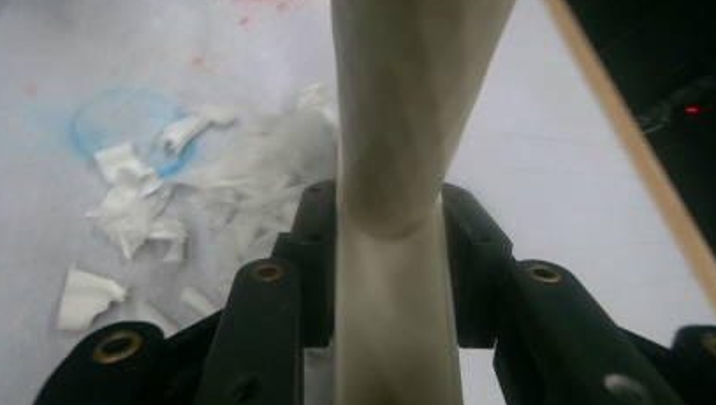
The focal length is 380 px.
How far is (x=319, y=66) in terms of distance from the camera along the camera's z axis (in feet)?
0.758

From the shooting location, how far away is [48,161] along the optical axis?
5.70 inches

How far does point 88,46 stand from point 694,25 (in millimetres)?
1864

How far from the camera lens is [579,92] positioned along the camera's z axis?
14.53 inches

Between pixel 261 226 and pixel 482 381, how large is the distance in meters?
0.128

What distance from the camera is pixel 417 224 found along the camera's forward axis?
0.092m

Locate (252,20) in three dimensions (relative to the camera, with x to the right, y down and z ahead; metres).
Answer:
(-0.062, -0.108, 0.224)

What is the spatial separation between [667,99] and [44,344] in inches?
76.37

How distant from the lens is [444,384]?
0.231 ft

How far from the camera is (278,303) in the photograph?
0.064m

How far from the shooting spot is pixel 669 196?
15.05 inches

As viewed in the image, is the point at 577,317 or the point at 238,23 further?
the point at 238,23

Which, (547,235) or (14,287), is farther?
(547,235)

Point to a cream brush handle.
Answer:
(394,168)

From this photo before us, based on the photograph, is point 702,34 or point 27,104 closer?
point 27,104

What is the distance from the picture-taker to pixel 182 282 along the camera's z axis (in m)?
0.145

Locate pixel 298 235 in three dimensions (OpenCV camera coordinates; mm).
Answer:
(-13, 7, 81)

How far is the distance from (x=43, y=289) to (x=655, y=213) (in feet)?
1.344
